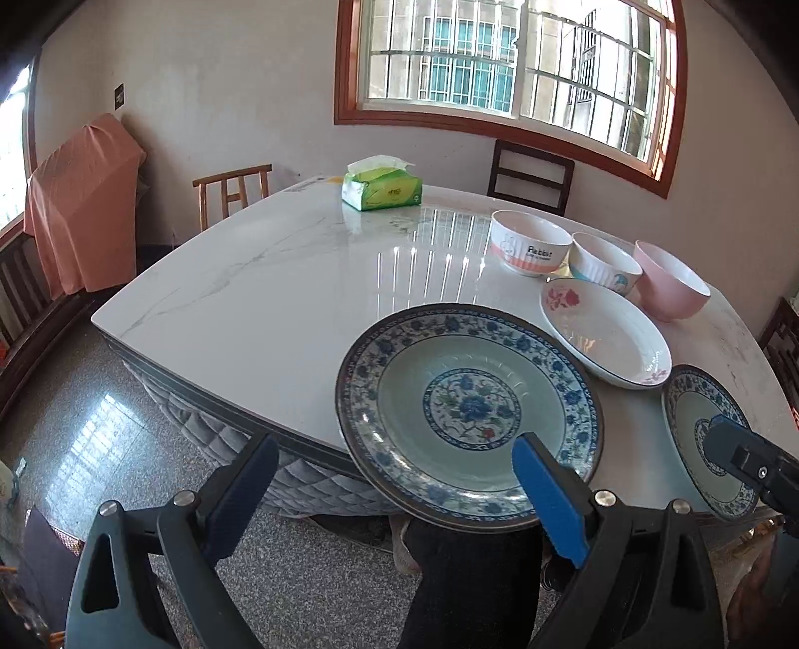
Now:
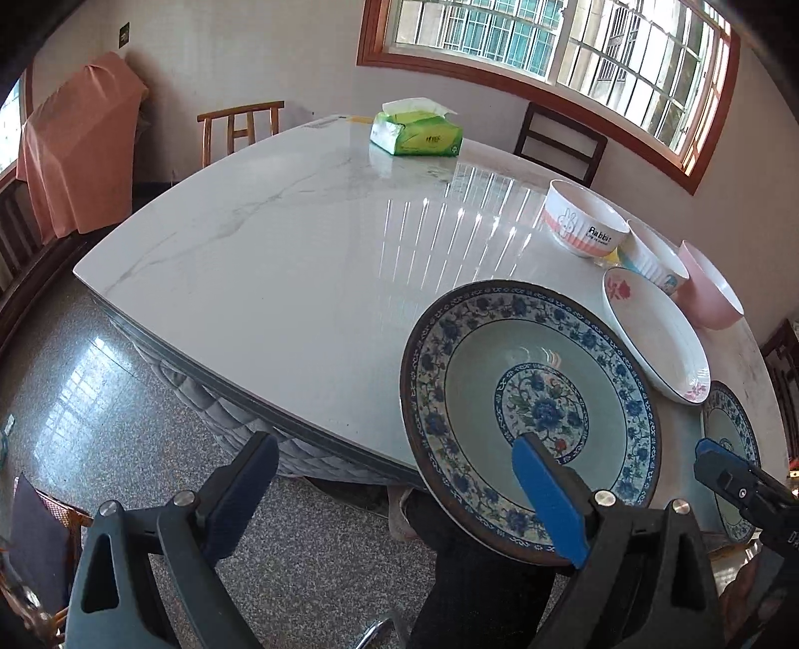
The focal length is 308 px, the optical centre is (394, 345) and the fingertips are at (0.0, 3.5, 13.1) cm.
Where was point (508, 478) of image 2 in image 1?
[432, 460]
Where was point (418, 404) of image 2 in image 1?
[351, 400]
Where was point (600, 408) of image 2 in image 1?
[535, 400]
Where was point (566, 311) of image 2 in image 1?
[499, 322]
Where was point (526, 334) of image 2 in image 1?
[459, 346]
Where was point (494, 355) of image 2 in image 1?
[426, 364]
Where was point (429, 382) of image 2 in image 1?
[363, 386]
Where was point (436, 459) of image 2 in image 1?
[362, 439]
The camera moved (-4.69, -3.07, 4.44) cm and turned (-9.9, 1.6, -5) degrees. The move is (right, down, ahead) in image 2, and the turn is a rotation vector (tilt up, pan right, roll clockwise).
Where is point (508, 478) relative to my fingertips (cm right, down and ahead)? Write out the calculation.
In image 1: (432, 460)
Lens distortion: too large to triangulate
Depth ≈ 14.5 cm
Right of the camera ≈ 6.1 cm
Down from the camera ≈ 7.1 cm
Offset = (right, down, depth) - fingertips = (6.1, 7.1, 14.5) - (0.0, 3.5, 13.1) = (6.1, 3.6, 1.4) cm
Is that point where the fingertips would close? no
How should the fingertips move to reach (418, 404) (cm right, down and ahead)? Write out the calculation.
In image 1: (351, 400)
Lens distortion: small
Corrected for the turn = (351, 400) rotated by (9.9, -1.6, 5) degrees = (341, 342)
Parallax in x = 341 - 418 = -77 px
Pixels from centre = 341 - 394 = -53 px
Depth = (focal length * move right - pixels from centre * move ahead) / parallax = (308 * (-4.69) - (-53) * 4.44) / (-77) = (-1444.52 - (-235.32)) / (-77) = -1209.2 / (-77) = 15.7 cm
Right of the camera = (x - centre x) * depth / focal length = (418 - 394) * 15.7 / 308 = 1.2 cm
Down from the camera = (y - centre y) * depth / focal length = (404 - 345) * 15.7 / 308 = 3.0 cm
Offset = (right, down, depth) - fingertips = (1.2, 3.0, 15.7) - (0.0, 3.5, 13.1) = (1.2, -0.5, 2.6) cm
Is that point where the fingertips would close? no
